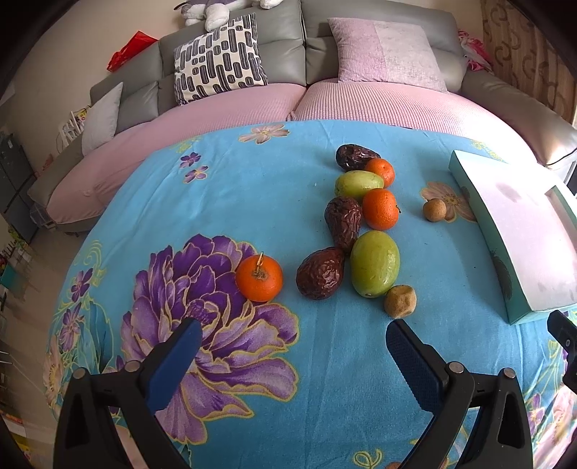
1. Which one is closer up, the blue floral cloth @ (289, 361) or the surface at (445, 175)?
blue floral cloth @ (289, 361)
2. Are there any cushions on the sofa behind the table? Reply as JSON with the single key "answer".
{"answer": "yes"}
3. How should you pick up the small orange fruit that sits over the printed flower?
Close your fingers gently around its sides and use only light force so the skin doesn't get bruised.
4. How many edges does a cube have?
12 edges
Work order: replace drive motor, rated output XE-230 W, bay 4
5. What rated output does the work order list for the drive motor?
The work order lists a rated output of XE-230 W.
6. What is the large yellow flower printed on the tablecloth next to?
The large flower is purple, not yellow; it's next to an orange fruit.
